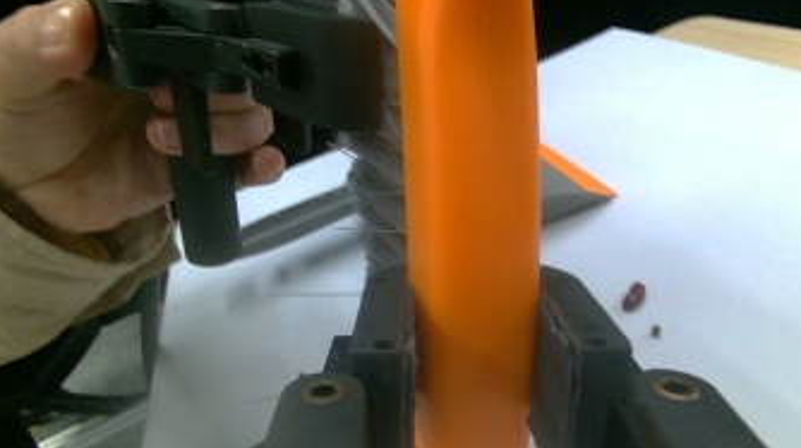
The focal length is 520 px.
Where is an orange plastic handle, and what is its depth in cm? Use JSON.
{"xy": [468, 56], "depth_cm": 7.6}
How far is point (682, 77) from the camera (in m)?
0.420
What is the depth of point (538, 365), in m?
0.089
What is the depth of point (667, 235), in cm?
28.6
